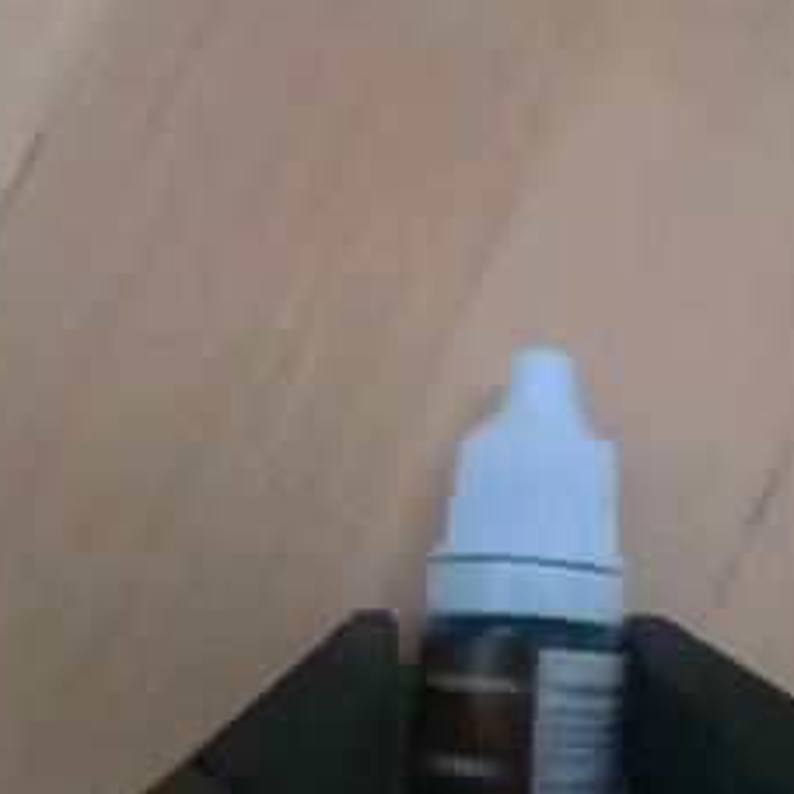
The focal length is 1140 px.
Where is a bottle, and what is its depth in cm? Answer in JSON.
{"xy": [519, 701], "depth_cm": 9.3}
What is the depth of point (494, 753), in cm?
9.3
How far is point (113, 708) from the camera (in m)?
0.106
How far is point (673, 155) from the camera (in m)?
0.119
